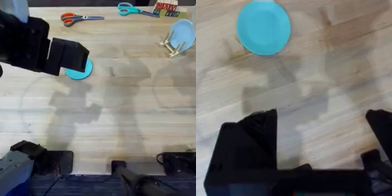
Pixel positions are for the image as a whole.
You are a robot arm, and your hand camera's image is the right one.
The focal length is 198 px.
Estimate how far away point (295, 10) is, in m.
0.436
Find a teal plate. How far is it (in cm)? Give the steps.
Location: (263, 27)
Edges: (236, 27), (290, 27)
Apparent span = 290 − 236 = 54 px
Actual span ≈ 11.5 cm
Depth = focal length × actual span ÷ apparent span = 198 × 11.5 ÷ 54 = 42.2 cm
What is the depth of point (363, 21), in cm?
45.7
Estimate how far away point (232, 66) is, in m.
0.434
